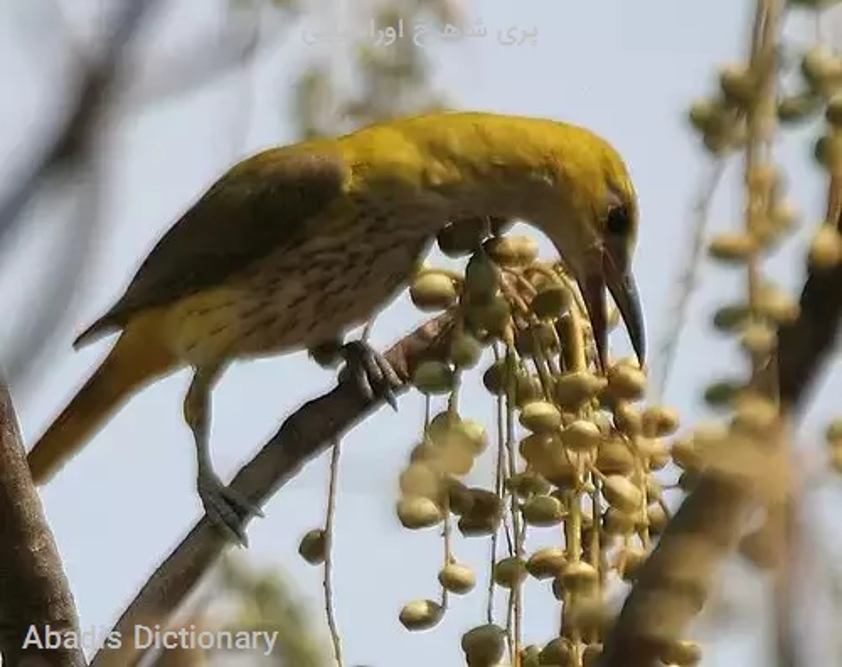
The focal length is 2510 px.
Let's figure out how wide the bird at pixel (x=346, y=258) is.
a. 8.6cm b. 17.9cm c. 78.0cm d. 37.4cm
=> a
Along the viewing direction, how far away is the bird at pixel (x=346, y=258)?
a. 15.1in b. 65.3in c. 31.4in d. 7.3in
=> c
